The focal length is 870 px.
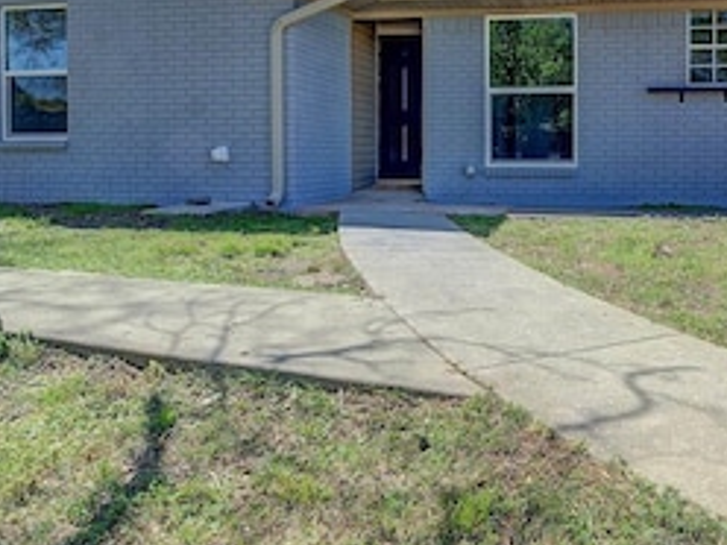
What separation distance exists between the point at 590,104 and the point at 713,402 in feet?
25.6

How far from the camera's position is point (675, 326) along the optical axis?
445cm

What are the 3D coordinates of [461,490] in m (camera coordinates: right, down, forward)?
(0.31, 0.64, 2.70)

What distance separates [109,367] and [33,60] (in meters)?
8.07

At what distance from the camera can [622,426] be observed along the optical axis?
309cm

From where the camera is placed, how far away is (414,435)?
10.2ft

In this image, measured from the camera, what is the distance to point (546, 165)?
1084cm

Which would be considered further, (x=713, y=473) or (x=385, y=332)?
(x=385, y=332)

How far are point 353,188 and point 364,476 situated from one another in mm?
9374

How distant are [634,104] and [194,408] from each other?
27.2 ft

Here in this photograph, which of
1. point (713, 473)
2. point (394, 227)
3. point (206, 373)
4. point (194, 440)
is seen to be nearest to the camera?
point (713, 473)

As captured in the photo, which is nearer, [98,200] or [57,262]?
[57,262]

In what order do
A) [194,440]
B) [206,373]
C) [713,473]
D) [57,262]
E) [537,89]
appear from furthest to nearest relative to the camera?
1. [537,89]
2. [57,262]
3. [206,373]
4. [194,440]
5. [713,473]

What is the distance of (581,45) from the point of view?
34.3ft

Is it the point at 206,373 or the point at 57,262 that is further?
the point at 57,262

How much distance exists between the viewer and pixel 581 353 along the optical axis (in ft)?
13.1

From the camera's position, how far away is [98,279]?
5852 millimetres

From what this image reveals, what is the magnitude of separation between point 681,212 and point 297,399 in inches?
280

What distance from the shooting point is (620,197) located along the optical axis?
10.5 m

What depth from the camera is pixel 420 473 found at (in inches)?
112

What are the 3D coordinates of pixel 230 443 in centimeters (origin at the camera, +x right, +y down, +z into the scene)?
(-42, 56, 319)

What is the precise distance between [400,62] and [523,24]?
2.53 meters

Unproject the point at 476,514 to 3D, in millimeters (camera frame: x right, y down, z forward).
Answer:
(336, 673, 2547)
